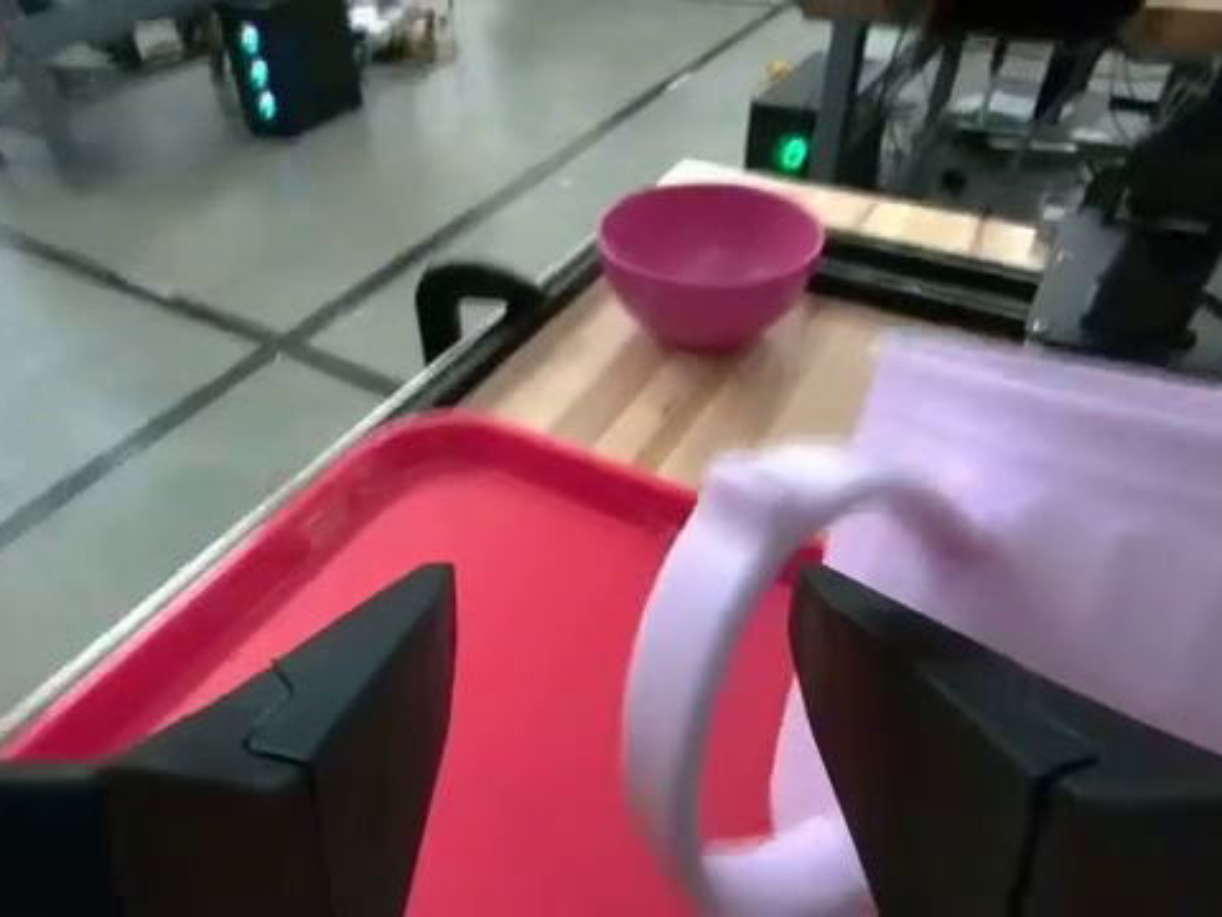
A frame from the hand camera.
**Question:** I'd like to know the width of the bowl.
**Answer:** The width across the bowl works out to 13.0cm.

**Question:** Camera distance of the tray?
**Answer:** The tray has a depth from the camera of 47.4cm.

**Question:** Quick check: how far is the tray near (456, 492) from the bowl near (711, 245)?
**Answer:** The tray near (456, 492) and the bowl near (711, 245) sit about 28.3cm from each other.

